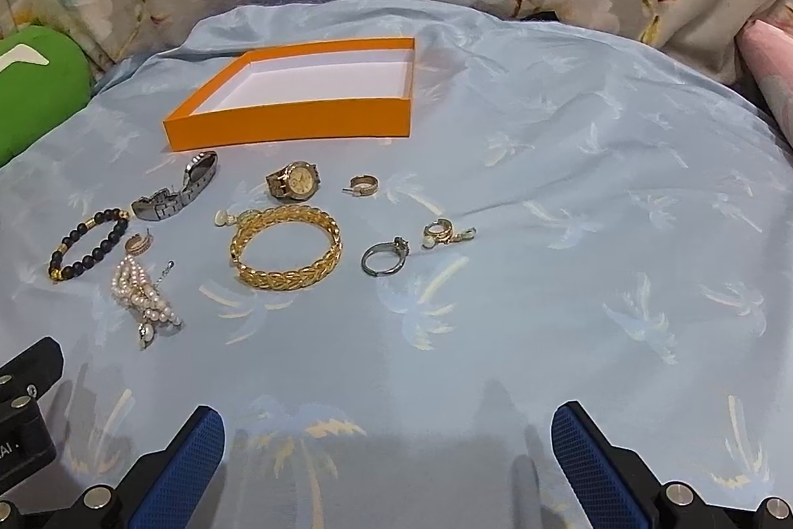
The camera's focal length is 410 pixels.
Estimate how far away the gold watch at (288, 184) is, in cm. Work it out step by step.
Real size ≈ 3.1 cm
Edge pixels: (269, 190), (318, 175)
Size in the image = √((318 − 269)² + (190 − 175)²) = 51 px
Depth = focal length × real size / size in the image = 410 × 3.1 / 51 = 24.9 cm
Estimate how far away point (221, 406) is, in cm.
14.5
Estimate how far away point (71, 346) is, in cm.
16.3
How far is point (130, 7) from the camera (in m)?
0.432
